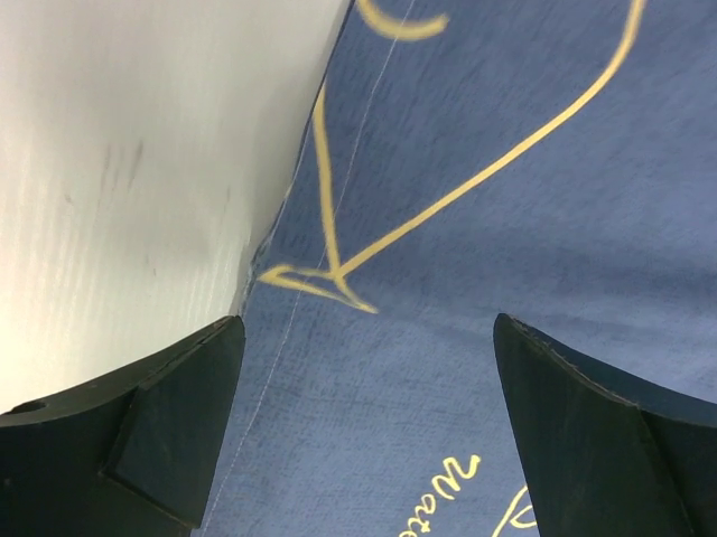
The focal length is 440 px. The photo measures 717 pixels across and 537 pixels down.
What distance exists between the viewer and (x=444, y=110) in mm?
169

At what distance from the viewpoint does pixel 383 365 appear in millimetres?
211

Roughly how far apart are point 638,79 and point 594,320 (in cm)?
12.1

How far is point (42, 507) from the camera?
6.2 cm

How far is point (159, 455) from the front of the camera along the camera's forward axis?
3.56 inches

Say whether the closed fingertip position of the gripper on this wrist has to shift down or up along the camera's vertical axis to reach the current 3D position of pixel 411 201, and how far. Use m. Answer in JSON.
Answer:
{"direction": "up", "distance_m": 0.047}

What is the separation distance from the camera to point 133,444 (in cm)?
8.1

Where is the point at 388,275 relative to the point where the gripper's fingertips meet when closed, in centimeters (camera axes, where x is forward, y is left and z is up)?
(4.3, -1.0, 1.6)

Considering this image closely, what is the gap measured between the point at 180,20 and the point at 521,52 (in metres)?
0.12

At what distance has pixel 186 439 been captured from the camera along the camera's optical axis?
0.10 metres

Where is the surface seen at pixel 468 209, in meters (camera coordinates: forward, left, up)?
(0.190, -0.045, 0.026)

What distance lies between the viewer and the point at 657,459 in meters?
0.06

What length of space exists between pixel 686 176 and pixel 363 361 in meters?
0.18

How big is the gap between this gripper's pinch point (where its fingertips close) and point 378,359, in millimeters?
64

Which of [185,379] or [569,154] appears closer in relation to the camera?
[185,379]

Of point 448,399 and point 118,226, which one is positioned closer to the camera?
point 118,226

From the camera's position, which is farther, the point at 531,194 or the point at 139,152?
the point at 531,194

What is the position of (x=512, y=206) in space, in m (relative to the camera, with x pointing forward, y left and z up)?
(0.195, -0.066, 0.028)

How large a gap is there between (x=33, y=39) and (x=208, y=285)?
3.73 inches

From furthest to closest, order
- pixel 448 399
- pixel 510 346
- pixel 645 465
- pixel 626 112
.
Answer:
pixel 448 399, pixel 626 112, pixel 510 346, pixel 645 465

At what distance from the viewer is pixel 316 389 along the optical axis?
8.10 inches

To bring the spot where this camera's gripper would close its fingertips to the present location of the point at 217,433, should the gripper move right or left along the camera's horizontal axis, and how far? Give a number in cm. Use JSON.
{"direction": "left", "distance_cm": 4.3}

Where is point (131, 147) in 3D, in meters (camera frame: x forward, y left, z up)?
(0.147, 0.079, 0.042)

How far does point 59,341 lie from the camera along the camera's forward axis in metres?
0.17

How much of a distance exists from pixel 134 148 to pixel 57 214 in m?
0.04

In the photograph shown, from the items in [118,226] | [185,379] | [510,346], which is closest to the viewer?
[185,379]

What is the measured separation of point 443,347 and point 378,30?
14.2cm
